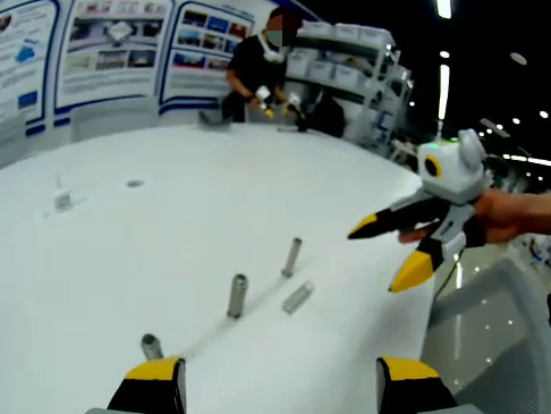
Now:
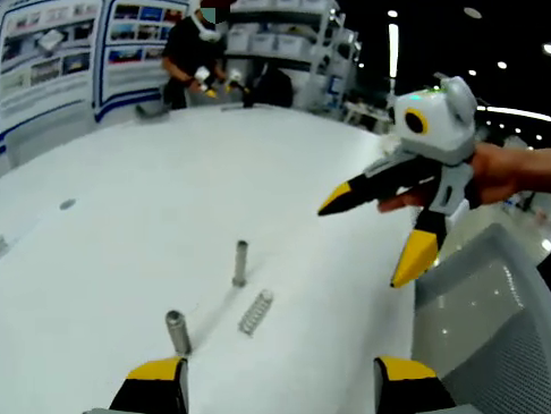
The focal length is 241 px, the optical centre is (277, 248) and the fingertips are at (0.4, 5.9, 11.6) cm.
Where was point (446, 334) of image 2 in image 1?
[458, 349]
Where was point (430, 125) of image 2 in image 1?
[443, 170]
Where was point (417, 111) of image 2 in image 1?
[433, 158]
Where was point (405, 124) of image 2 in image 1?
[425, 168]
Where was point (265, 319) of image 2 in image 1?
[303, 305]
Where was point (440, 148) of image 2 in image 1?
[450, 189]
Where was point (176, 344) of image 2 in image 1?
[231, 304]
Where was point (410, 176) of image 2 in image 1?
[427, 214]
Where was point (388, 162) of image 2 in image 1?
[410, 200]
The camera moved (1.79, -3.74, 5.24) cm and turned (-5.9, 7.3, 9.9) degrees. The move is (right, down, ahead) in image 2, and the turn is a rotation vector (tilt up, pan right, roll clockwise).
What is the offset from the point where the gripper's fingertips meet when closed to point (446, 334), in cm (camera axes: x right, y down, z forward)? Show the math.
Match in image 1: (458, 349)
Lens distortion: large, but it has little effect on this depth
With the camera's turn undone = (458, 349) rotated by (5.9, -7.3, -9.9) degrees = (420, 288)
Disparity in y = 288 - 334 = -46 px
Pixels from centre = 288 - 248 = 40 px
Depth = (focal length * move down - pixels from centre * move ahead) / disparity = (241 * (-3.74) - 40 * 5.24) / (-46) = (-901.34 - 209.6) / (-46) = -1110.94 / (-46) = 24.2 cm
Right of the camera: about 22.0 cm
Down from the camera: about 11.1 cm
Offset = (right, down, depth) - fingertips = (22.0, 11.1, 24.2) - (0.4, 5.9, 11.6) = (21.6, 5.2, 12.6) cm
Would closing now pinch that exact spot? no
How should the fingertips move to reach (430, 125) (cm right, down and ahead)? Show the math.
Match in image 1: (443, 170)
Lens distortion: too large to triangulate
Depth: about 15.7 cm
Right of the camera: about 13.2 cm
Down from the camera: about -10.6 cm
Offset = (right, down, depth) - fingertips = (13.2, -10.6, 15.7) - (0.4, 5.9, 11.6) = (12.8, -16.5, 4.1) cm
Would closing now pinch that exact spot? no
